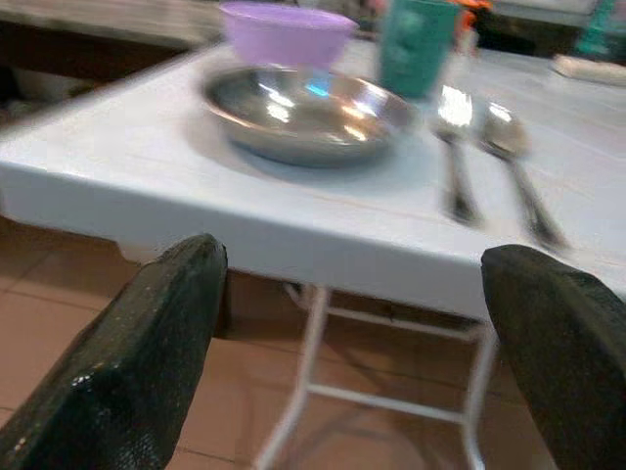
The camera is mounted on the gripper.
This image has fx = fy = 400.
1. If I'm looking through this camera, how far away is point x=97, y=157?
239 mm
2. I need to know: is point x=310, y=72 nearer the camera than point x=469, y=449 is? (Y/N)
Y
3. Of point x=424, y=288 and point x=203, y=137, is the latter farther from the camera? (Y/N)
Y
4. Less than 320 mm between the lens and point x=458, y=250? (Y/N)
Y
